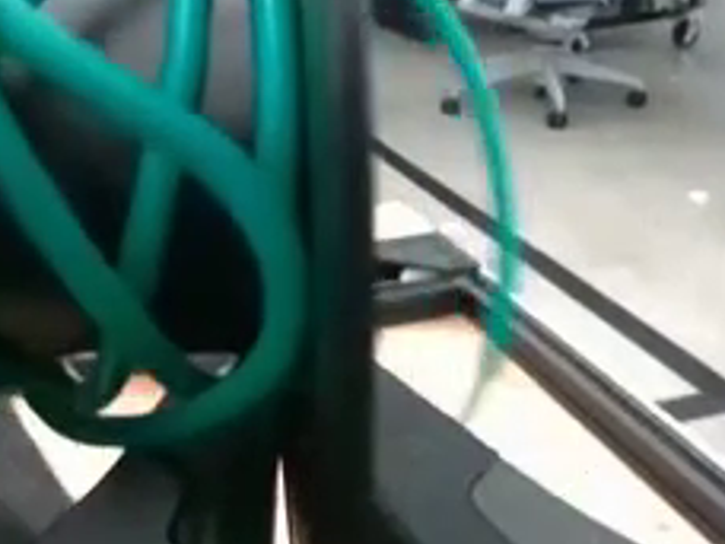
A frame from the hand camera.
Based on this photo, what's the distance between the point at column 538, row 237 and the point at column 414, row 510? (Unit: m) Number only. 2.68
If I drew a straight line from the point at column 198, row 192 to the point at column 593, row 77, how long would it be? (Unit: m) Number only. 3.95
What's the range from the camera to the point at column 666, row 297? (Unit: m) Number only. 2.40
The point at column 198, row 192 closer than 0.042 meters to the lens? No
Order the point at column 230, row 284 and the point at column 593, row 77 by distance to the camera: which is closest? point at column 230, row 284
